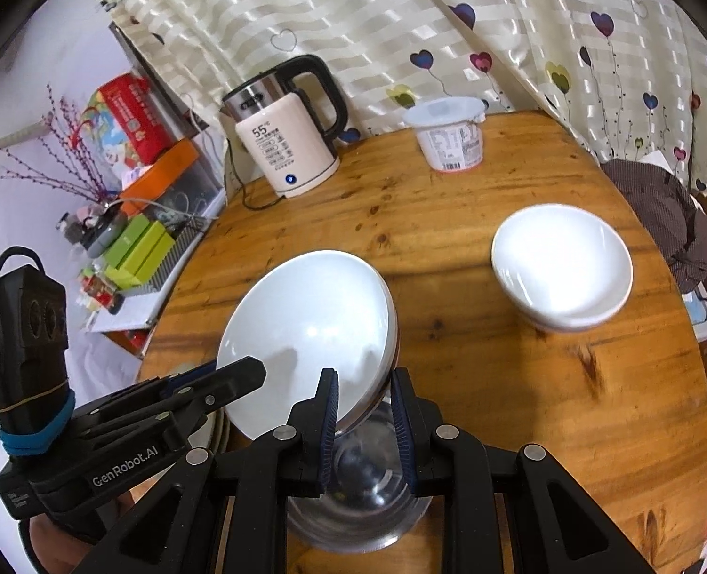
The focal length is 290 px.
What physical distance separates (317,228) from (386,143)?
0.260 metres

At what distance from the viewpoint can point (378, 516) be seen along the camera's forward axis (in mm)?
156

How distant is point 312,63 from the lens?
373mm

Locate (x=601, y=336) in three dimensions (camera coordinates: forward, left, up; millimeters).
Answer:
(167, -201, -37)

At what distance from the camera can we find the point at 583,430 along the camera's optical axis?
0.136m

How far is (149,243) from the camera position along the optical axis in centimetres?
56.9

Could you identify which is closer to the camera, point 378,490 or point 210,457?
point 210,457

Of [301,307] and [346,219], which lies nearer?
[301,307]

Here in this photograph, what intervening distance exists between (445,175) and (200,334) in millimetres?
424

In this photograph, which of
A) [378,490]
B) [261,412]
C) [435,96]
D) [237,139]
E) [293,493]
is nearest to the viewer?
[293,493]

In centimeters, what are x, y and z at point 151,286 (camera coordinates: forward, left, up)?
(55.0, 46.7, 0.7)

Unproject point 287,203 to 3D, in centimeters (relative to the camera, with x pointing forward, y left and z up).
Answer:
(51.7, 12.3, 15.7)

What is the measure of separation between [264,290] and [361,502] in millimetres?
170

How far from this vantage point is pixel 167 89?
57.4cm

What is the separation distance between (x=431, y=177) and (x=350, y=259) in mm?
296

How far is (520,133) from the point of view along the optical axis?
1.270 feet

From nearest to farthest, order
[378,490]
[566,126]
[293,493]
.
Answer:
[293,493]
[378,490]
[566,126]

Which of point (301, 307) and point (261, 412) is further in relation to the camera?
point (301, 307)

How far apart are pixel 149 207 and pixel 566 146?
91.7cm

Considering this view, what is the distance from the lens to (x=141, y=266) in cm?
55.3

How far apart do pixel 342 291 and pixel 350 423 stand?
3.07 inches

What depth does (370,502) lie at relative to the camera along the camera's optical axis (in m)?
0.169

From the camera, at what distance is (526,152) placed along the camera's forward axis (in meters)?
0.347
